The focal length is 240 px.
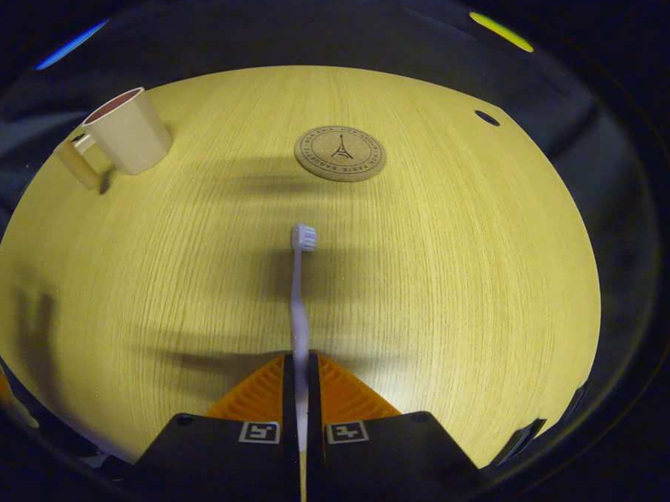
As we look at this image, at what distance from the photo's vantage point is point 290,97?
262mm

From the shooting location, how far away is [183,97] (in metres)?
0.258

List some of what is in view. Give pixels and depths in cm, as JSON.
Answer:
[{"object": "cup", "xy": [129, 132], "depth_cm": 13.0}]

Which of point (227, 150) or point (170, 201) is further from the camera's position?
point (227, 150)

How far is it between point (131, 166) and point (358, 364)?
292 millimetres

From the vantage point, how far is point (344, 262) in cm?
17.0

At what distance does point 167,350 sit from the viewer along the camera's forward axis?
0.124 metres

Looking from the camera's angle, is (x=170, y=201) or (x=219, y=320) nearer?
(x=219, y=320)

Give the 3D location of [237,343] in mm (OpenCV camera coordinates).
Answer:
(-62, 70, 136)

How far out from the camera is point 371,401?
0.292 feet

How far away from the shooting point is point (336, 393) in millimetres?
96

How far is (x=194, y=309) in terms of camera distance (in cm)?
14.0

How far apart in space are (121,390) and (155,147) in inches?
10.51

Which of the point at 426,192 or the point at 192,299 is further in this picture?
the point at 426,192

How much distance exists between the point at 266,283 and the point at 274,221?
0.056 meters

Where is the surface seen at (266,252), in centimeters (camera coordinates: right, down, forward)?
(-4.9, 0.1, 16.5)

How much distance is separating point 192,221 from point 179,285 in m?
0.061

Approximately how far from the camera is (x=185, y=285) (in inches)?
5.74
